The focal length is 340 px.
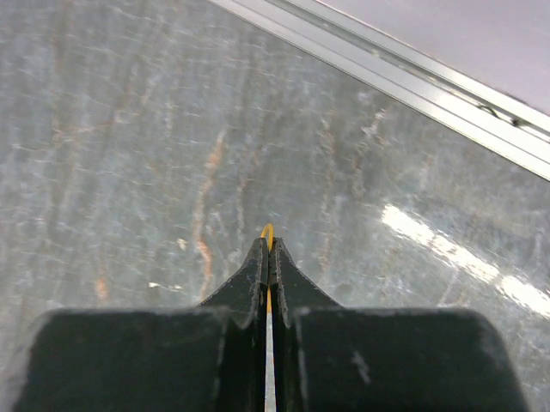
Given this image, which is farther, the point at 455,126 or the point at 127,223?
the point at 127,223

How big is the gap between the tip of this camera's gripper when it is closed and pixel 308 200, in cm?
11.6

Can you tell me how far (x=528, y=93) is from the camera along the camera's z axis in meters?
0.213

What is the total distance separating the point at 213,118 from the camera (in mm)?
276

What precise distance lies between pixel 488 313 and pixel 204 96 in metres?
0.269

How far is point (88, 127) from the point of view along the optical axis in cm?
30.6

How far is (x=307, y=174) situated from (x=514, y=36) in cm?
16.1

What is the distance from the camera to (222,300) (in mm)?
83

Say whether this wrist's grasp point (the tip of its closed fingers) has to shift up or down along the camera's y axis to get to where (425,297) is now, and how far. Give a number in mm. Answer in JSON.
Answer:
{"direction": "down", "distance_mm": 48}

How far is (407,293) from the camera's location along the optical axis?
24.5 centimetres

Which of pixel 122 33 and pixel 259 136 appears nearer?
pixel 259 136

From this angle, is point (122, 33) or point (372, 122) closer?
point (372, 122)

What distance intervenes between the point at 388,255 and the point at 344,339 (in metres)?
0.229

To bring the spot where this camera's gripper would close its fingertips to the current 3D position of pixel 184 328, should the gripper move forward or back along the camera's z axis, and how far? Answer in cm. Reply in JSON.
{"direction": "back", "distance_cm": 11.6}

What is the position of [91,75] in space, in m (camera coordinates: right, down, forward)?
(-0.166, -0.119, 0.303)

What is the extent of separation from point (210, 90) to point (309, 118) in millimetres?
86

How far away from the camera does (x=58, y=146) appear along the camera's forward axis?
0.315m

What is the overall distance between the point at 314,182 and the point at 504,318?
16.2cm

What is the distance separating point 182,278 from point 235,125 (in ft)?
0.450

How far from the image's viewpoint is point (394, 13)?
231 millimetres

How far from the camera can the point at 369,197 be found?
0.248 meters

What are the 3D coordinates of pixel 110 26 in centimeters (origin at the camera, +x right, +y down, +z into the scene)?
(-14.5, -16.1, 29.6)

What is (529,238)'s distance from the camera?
0.735ft

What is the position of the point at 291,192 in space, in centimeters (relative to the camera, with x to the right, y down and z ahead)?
(1.4, -1.1, 26.2)

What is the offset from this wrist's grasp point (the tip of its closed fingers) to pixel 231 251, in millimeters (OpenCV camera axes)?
(-32, 18, 127)
